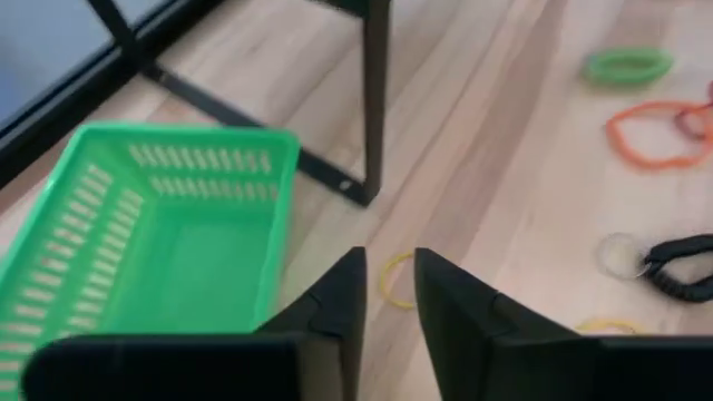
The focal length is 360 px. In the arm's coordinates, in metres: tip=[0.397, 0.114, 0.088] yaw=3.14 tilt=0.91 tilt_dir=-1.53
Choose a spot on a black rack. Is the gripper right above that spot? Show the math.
Black rack: at (364, 191)
Where the gripper would land: (389, 332)
Offset right in the image: about -0.012 m
Offset up in the image: about 0.075 m
Image right, in the arm's axes = (cos(yaw), sin(yaw)) = (cos(3.14), sin(3.14)) = (-1.000, 0.002)
Image up, in the arm's axes = (-sin(yaw), cos(yaw)) = (-0.002, -1.000)
Move = offset right * image right + offset up * image up = -0.012 * (-1.000, 0.002) + 0.075 * (-0.002, -1.000) = (0.012, -0.075) m
New position = tip + move = (0.397, 0.114) + (0.012, -0.075) = (0.409, 0.039) m
Distance to move = sqrt(0.012^2 + (-0.075)^2) = 0.076 m
Lined up (within 0.02 m)? 0.076 >= 0.02, so no
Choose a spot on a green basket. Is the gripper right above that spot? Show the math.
Green basket: at (147, 251)
Where the gripper would land: (389, 332)
Offset right in the image: about -0.139 m
Offset up in the image: about 0.046 m
Image right, in the arm's axes = (cos(yaw), sin(yaw)) = (cos(3.14), sin(3.14)) = (-1.000, 0.002)
Image up, in the arm's axes = (-sin(yaw), cos(yaw)) = (-0.002, -1.000)
Move = offset right * image right + offset up * image up = -0.139 * (-1.000, 0.002) + 0.046 * (-0.002, -1.000) = (0.139, -0.046) m
New position = tip + move = (0.397, 0.114) + (0.139, -0.046) = (0.536, 0.068) m
Distance to move = sqrt(0.139^2 + (-0.046)^2) = 0.146 m
Lined up (within 0.02 m)? 0.146 >= 0.02, so no
